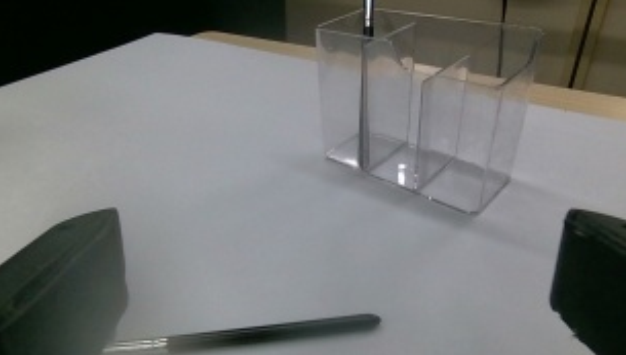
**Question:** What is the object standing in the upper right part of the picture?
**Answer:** A clear plastic organizer

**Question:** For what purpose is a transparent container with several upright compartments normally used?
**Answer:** It is normally used to store and sort small items such as pens, brushes or other stationery.

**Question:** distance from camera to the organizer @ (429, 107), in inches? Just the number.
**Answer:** 10.4

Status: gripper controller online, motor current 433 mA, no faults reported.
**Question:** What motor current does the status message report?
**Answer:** The status message reports a motor current of 433 mA.

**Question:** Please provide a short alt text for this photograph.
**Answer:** A robot gripper faces a white tabletop holding a transparent divided container and a slender dark-handled tool.

